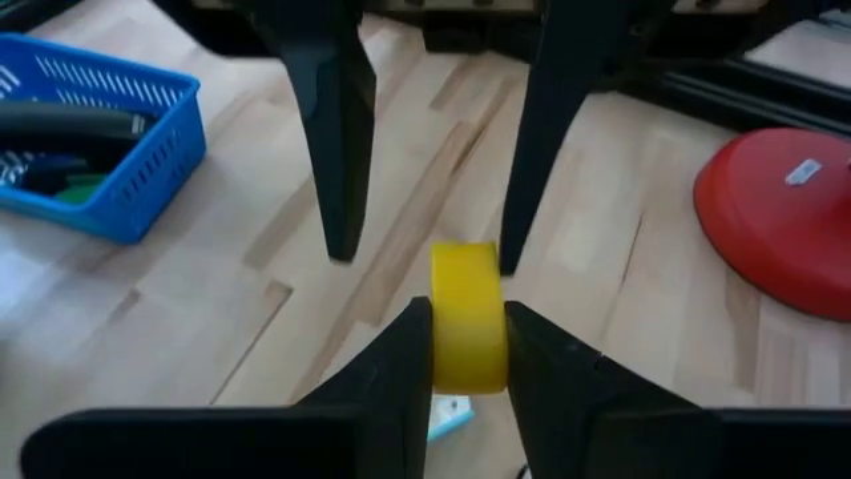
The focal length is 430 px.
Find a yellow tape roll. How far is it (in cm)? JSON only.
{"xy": [468, 317], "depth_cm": 10.1}
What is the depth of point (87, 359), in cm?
23.9
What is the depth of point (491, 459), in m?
0.225
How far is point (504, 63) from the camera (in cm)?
40.4
